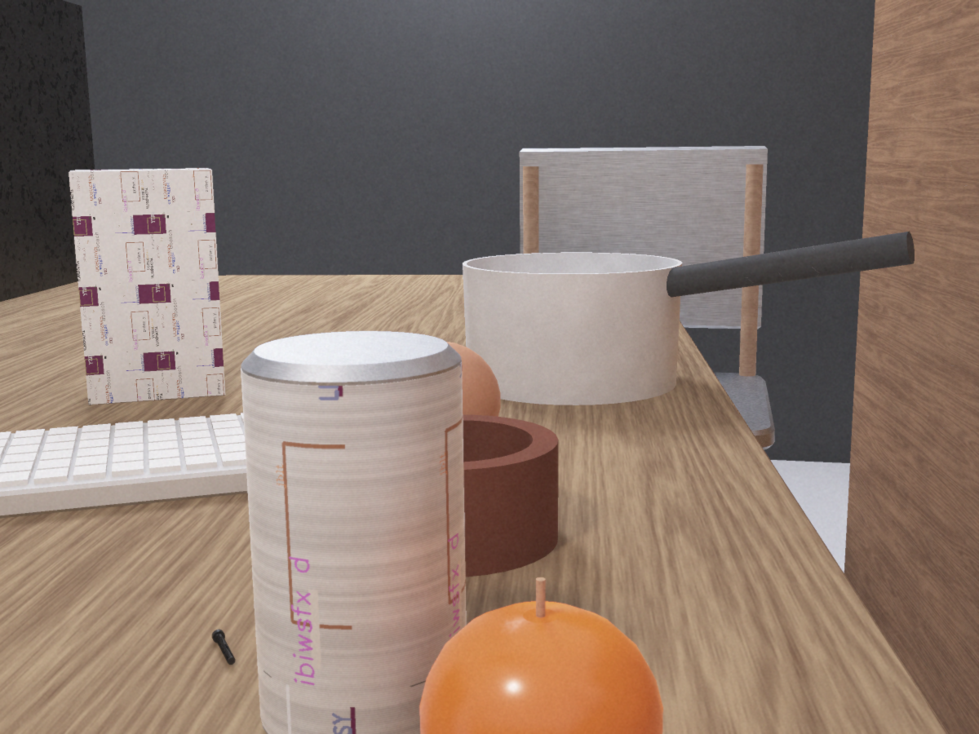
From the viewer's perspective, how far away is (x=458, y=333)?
1105 mm

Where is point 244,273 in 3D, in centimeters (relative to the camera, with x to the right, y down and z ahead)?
(-72.8, -27.8, 322.7)

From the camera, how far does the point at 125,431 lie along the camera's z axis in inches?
25.81

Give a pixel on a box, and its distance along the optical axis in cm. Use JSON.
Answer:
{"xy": [148, 284], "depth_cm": 79.6}

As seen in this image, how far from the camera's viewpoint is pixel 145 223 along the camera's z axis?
78.8 cm

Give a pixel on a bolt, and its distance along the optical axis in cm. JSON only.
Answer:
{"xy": [223, 646], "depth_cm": 39.6}

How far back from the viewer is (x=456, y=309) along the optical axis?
127.3cm

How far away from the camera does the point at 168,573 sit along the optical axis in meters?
0.475

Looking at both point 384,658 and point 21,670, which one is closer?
point 384,658

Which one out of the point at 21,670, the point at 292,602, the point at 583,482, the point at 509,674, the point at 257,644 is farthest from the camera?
the point at 583,482

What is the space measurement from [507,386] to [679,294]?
14.4 centimetres

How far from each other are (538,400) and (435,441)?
479mm

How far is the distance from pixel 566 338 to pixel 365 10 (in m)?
2.463

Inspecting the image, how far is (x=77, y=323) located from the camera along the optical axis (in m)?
1.200

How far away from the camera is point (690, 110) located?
2.878 m

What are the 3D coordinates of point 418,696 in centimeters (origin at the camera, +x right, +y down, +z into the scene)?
(-2.1, 9.8, 32.1)

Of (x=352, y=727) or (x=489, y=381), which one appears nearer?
(x=352, y=727)

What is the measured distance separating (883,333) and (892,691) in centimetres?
120.2

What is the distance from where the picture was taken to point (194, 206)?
0.796 metres
